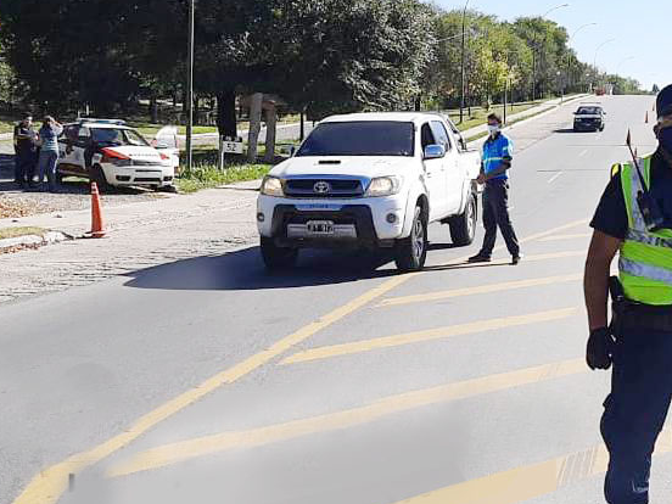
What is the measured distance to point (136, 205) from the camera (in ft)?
76.1

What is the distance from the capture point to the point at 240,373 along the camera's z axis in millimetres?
7742

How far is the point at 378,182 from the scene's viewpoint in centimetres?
1224

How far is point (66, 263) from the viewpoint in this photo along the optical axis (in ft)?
47.1

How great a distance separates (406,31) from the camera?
38973 mm

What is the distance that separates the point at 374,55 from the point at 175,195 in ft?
42.1

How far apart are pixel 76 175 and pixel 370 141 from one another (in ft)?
49.1

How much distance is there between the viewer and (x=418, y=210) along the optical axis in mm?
12672

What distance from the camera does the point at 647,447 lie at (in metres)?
4.14

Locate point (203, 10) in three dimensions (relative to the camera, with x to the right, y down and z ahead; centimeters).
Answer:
(-390, -724, 3441)

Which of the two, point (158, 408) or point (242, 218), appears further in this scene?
point (242, 218)

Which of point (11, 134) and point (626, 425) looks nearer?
point (626, 425)

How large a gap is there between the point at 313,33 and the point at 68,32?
7519 millimetres

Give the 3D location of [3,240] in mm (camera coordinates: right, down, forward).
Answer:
(-4547, -161, 16233)

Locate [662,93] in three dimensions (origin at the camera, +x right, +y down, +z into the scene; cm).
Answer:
(124, -61, 417)

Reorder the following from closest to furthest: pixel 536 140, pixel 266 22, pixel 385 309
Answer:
1. pixel 385 309
2. pixel 266 22
3. pixel 536 140

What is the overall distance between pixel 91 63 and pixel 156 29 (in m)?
2.82

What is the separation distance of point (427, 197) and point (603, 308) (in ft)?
28.9

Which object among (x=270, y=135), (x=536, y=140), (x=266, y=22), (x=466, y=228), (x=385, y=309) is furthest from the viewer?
(x=536, y=140)

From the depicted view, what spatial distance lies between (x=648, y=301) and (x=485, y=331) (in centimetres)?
507

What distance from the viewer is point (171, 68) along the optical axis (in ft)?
122

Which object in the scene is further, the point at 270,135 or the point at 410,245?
the point at 270,135

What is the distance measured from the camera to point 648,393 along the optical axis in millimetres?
4064
